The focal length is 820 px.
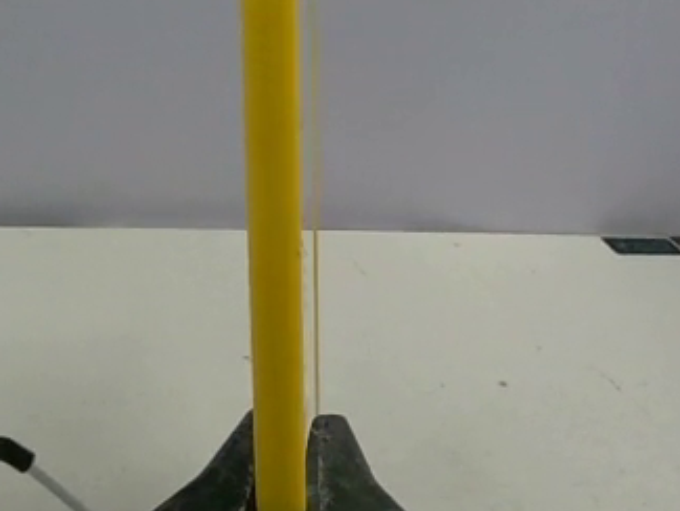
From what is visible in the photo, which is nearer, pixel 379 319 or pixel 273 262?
pixel 273 262

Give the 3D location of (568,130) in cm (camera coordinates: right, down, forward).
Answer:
(22.7, -12.2, 83.7)

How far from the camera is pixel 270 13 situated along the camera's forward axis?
73 mm

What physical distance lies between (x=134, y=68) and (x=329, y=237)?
0.775ft

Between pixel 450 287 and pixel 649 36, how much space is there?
311 millimetres

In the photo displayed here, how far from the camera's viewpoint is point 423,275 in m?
0.759

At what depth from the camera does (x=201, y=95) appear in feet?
2.165

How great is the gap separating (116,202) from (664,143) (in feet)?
1.917

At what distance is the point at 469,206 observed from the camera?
0.845m

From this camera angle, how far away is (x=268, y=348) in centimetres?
8.4

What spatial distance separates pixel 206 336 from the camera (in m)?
0.602

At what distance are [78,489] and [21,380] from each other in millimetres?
96

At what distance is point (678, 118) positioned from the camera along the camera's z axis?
0.891 meters

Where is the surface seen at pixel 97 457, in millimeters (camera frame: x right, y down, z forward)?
(-145, 120, 478)

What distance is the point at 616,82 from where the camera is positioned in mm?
826

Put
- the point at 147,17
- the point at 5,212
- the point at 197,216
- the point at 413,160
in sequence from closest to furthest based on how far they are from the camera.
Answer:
the point at 147,17, the point at 5,212, the point at 197,216, the point at 413,160

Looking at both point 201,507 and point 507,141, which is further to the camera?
point 507,141

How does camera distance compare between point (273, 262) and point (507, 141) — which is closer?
point (273, 262)

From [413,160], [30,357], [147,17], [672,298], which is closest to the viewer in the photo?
[30,357]

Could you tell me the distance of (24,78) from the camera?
598 millimetres

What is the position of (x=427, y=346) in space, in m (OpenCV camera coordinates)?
(0.071, 0.075, 0.666)

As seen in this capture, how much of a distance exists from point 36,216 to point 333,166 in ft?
0.848

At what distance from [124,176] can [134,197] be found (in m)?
0.023
